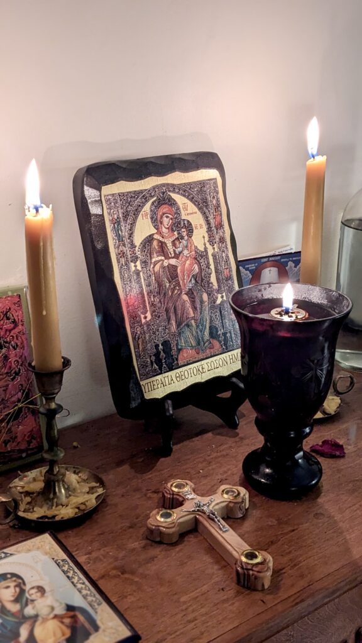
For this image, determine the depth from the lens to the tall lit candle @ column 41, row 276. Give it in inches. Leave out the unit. 28.2
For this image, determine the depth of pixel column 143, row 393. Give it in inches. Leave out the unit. 32.9
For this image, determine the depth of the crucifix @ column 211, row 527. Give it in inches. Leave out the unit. 29.0
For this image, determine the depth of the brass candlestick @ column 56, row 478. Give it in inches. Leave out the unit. 30.1
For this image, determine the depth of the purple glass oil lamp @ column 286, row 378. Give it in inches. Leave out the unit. 29.5
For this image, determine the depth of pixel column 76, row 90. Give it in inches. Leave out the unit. 32.8
